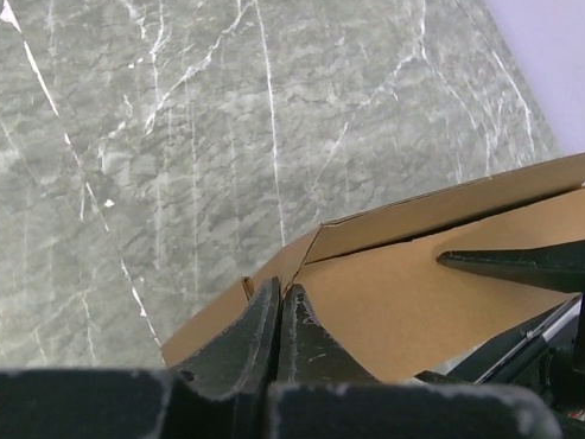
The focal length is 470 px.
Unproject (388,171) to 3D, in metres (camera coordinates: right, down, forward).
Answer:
(0.099, -0.050, 0.481)

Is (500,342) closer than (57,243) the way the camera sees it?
No

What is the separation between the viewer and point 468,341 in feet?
0.723

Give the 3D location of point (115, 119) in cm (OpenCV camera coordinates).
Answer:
(-13.8, -7.8, 36.9)

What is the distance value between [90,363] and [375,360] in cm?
20.8

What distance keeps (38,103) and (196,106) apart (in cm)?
12.0

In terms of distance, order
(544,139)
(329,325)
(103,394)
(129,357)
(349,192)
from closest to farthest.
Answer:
(103,394)
(329,325)
(129,357)
(349,192)
(544,139)

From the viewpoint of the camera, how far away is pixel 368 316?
0.659 feet

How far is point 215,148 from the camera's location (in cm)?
40.0

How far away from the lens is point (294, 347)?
90 millimetres

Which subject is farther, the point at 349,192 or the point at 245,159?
the point at 349,192

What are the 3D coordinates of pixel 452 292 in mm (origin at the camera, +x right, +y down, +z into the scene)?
(80, 36, 227)

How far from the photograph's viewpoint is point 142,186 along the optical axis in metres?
0.362

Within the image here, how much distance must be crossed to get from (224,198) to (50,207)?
0.129 metres

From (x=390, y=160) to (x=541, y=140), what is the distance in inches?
11.03

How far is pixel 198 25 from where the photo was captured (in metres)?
0.432

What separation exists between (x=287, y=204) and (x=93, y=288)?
173 mm

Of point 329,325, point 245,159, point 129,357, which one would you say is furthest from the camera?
point 245,159

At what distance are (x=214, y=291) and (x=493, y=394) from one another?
1.115 ft

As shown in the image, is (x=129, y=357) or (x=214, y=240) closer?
(x=129, y=357)

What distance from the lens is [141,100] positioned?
384 mm

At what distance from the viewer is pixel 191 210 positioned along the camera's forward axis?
0.373 m

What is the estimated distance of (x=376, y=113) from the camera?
1.637 ft
